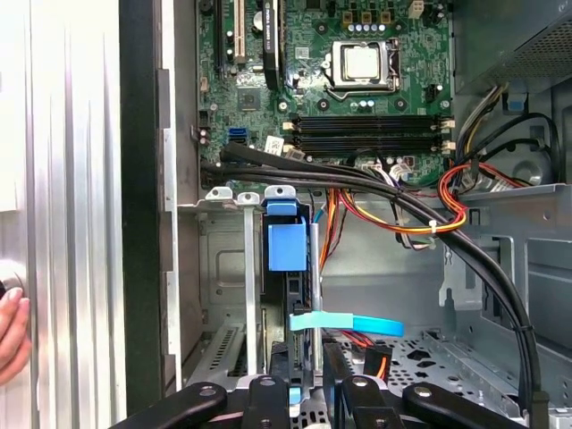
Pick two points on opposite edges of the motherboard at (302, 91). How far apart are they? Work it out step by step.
Real size ≈ 24.2 cm
Edges: (199, 91), (450, 91)
Apparent size = 450 − 199 = 251 px
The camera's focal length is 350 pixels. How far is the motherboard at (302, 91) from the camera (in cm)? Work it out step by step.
Depth = focal length × real size / apparent size = 350 × 24.2 / 251 = 33.7 cm
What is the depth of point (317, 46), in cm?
34.0
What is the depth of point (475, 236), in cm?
30.6
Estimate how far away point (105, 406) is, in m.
0.353
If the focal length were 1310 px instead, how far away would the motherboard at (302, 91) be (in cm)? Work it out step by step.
Depth = focal length × real size / apparent size = 1310 × 24.2 / 251 = 126.3 cm
